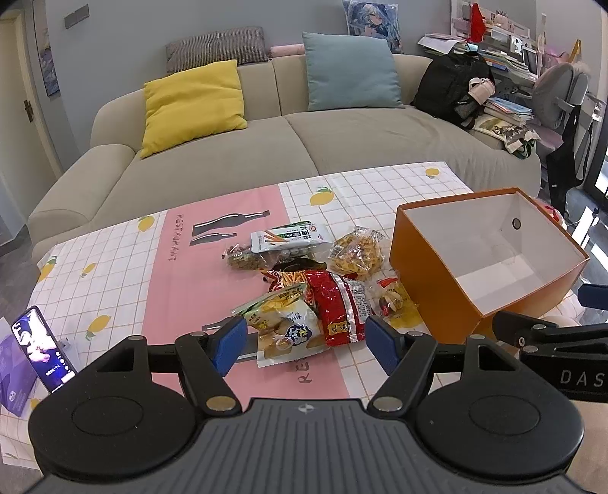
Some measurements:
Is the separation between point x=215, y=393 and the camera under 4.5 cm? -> no
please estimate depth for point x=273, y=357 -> about 34.4 cm
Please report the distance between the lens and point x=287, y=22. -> about 110.6 cm
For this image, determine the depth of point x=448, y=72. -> about 96.2 cm
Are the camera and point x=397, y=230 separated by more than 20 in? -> no
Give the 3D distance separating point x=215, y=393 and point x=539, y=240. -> about 58.7 cm
